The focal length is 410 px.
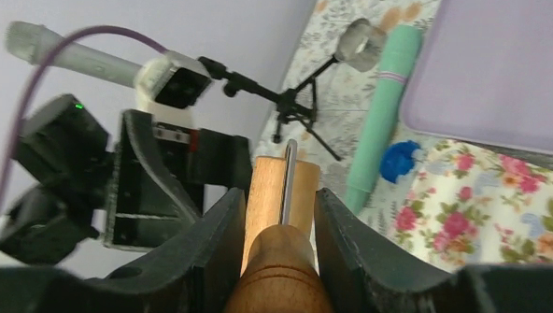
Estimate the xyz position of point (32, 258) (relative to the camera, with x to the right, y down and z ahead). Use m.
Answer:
(-0.232, 0.097, 0.387)

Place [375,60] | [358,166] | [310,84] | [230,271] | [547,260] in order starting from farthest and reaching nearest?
[310,84] > [375,60] > [358,166] > [547,260] > [230,271]

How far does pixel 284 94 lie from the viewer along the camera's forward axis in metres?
0.59

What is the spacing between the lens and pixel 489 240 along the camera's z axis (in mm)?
337

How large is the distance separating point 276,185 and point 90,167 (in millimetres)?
216

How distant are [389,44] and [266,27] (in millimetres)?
426

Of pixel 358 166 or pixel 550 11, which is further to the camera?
pixel 358 166

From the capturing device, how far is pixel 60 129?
33.2 cm

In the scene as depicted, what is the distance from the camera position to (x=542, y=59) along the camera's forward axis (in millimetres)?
350

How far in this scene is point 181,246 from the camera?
9.2cm

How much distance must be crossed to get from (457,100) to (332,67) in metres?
0.27

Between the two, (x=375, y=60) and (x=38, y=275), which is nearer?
(x=38, y=275)

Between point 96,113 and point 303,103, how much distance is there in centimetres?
37.9

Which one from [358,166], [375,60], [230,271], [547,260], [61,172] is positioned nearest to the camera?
[230,271]

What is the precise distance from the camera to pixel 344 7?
68.0 cm

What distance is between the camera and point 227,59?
828 millimetres

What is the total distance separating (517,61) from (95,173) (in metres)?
0.40

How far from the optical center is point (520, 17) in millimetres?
383

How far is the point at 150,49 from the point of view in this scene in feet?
2.49

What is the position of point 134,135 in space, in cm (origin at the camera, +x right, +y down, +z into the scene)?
(-10.0, -1.5, 28.8)

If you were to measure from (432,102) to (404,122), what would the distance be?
37mm

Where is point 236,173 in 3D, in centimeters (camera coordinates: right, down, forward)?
(-3.7, 1.5, 37.6)
